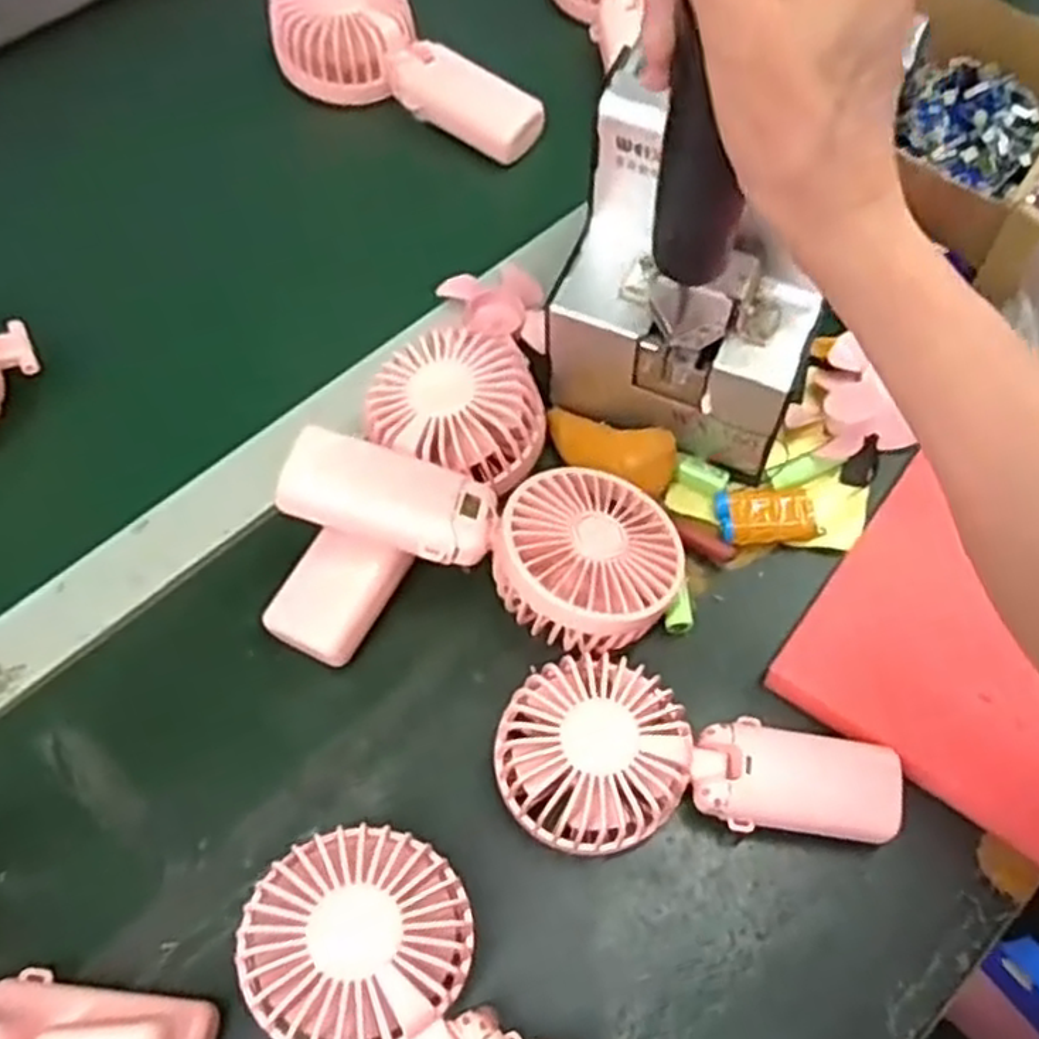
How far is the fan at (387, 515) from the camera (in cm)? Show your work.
Edges: (263, 623), (539, 390)
Physical size: about 18.1 cm
Size in pixels = sqrt((539 - 263)^2 + (623 - 390)^2) = 361 px
Focal length: about 910 px
Depth = focal length * physical size / size in pixels = 910 * 18.1 / 361 = 45.6 cm
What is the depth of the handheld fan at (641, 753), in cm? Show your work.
Edges: (492, 756), (898, 756)
Physical size: about 18.4 cm
Size in pixels = 898 - 492 = 406 px
Depth = focal length * physical size / size in pixels = 910 * 18.4 / 406 = 41.2 cm
